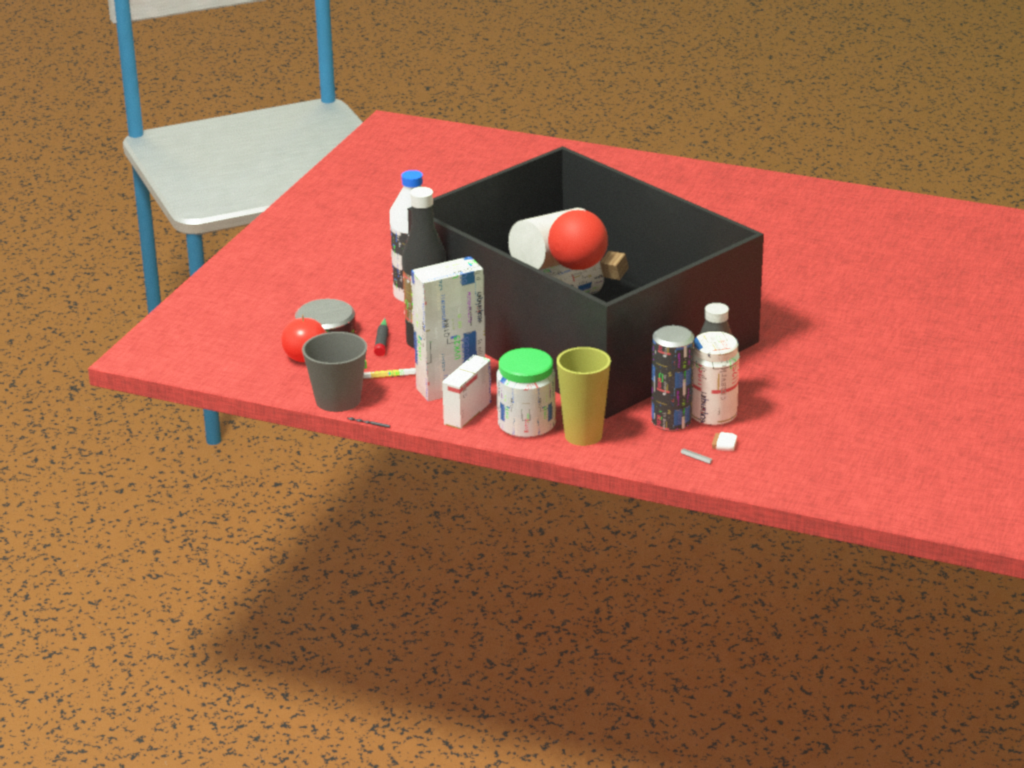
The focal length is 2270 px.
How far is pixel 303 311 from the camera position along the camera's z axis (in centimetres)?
321.5

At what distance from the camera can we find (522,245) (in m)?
3.19

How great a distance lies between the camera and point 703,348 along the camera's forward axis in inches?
116.10

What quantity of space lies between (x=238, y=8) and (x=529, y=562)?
8.849 feet

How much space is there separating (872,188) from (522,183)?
2.060ft

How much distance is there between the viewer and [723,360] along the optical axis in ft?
9.67

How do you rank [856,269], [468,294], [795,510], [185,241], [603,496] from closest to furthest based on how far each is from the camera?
[795,510] < [468,294] < [856,269] < [603,496] < [185,241]

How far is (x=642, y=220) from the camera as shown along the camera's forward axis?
3274mm

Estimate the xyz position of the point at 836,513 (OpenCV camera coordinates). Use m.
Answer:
(0.402, 0.160, 2.817)

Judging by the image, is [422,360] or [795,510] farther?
[422,360]

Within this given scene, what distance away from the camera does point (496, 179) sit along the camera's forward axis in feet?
10.76

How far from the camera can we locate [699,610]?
3716mm

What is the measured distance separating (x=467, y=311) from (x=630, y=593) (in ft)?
2.94

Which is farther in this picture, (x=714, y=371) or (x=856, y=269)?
(x=856, y=269)

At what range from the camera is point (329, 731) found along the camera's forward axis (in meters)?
3.46

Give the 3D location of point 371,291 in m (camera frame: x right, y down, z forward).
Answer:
(-0.206, -0.136, 3.337)

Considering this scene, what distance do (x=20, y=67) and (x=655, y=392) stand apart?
10.586 ft
